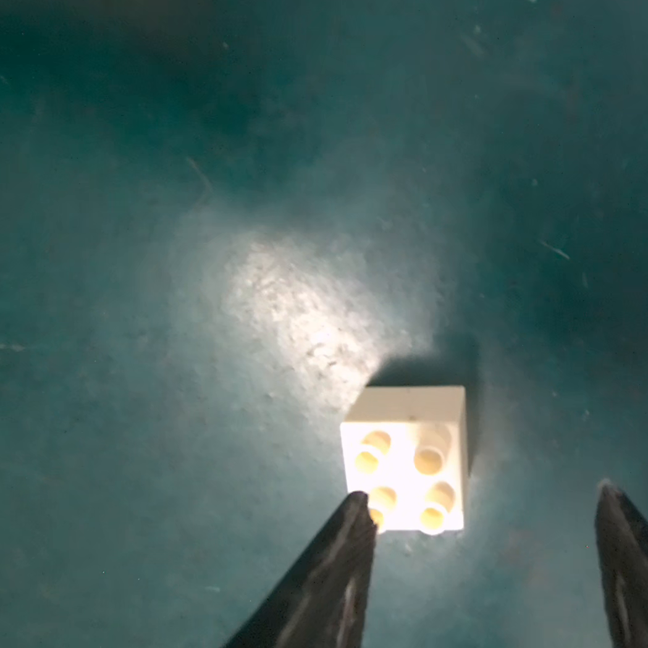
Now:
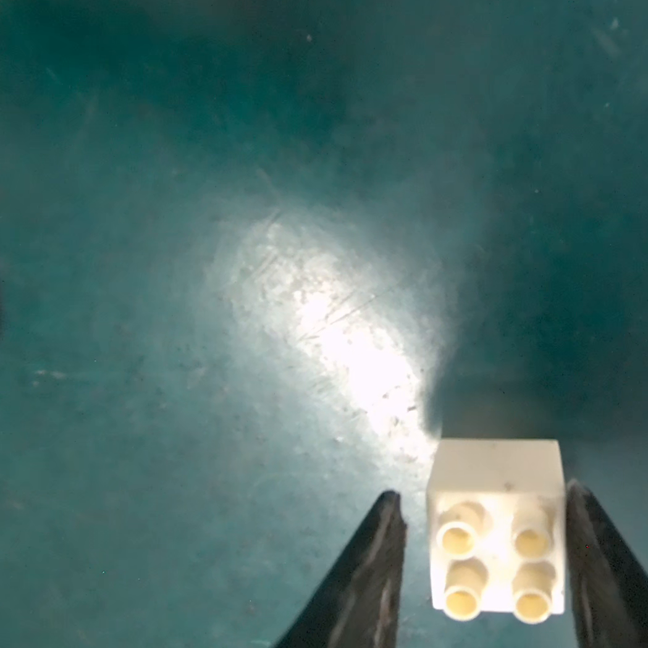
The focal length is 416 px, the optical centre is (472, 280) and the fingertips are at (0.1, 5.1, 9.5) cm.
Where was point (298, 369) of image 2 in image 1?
[231, 333]
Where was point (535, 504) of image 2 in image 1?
[434, 430]
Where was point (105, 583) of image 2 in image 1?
[66, 541]
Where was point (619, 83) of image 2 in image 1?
[484, 78]
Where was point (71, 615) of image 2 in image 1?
[36, 574]
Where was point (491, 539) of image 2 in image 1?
[394, 459]
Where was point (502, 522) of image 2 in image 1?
[405, 446]
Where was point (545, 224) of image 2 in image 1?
[434, 198]
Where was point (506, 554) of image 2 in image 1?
[409, 474]
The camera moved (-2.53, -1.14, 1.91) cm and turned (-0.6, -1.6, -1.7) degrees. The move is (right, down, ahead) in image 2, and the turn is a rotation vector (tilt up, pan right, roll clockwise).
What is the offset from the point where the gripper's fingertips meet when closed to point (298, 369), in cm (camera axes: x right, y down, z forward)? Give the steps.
In image 1: (231, 333)
Lens distortion: small
With the camera's turn undone = (231, 333) rotated by (0.6, 1.6, 1.7) degrees = (245, 321)
Shift in x = 245 - 298 = -53 px
Pixels from centre = 245 - 472 = -227 px
Depth = (focal length × move right - pixels from centre × move ahead) / shift = (416 × (-2.53) - (-227) × 1.91) / (-53) = (-1052.48 - (-433.57)) / (-53) = -618.91 / (-53) = 11.7 cm
Right of the camera ≈ -4.9 cm
Down from the camera ≈ 2.3 cm
Offset = (right, down, depth) - fingertips = (-4.9, 2.3, 11.7) - (0.1, 5.1, 9.5) = (-5.0, -2.8, 2.2) cm
Would the fingertips close on that exact spot? no
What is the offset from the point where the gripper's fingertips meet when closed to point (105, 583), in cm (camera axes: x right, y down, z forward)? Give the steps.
In image 1: (66, 541)
Lens distortion: small
With the camera's turn undone = (66, 541) rotated by (0.6, 1.6, 1.7) degrees = (83, 517)
Shift in y = 517 - 583 = -66 px
Pixels from centre = 517 - 280 = 237 px
Depth = (focal length × move down - pixels from centre × move ahead) / shift = (416 × (-1.14) - 237 × 1.91) / (-66) = (-474.24 - 452.67) / (-66) = -926.91 / (-66) = 14.0 cm
Right of the camera ≈ -12.4 cm
Down from the camera ≈ 9.5 cm
Offset = (right, down, depth) - fingertips = (-12.4, 9.5, 14.0) - (0.1, 5.1, 9.5) = (-12.5, 4.4, 4.5) cm
Would the fingertips close on that exact spot? no
